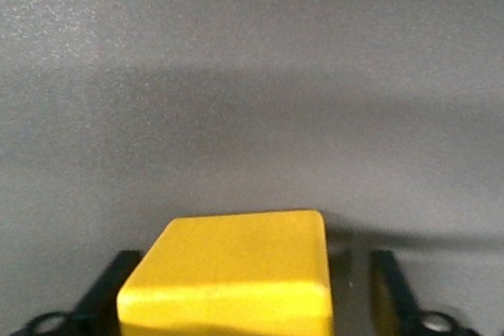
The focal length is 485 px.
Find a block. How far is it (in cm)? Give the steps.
Pixel: (231, 304)
Edges: (118, 314), (332, 305)
Size in the image = √((332 − 118)² + (314 − 305)²) = 214 px
Actual size ≈ 4.7 cm
Distance = focal length × actual size ÷ size in the image = 485 × 4.7 ÷ 214 = 10.7 cm
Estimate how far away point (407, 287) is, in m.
0.128
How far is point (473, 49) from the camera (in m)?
0.144
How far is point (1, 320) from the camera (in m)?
0.162
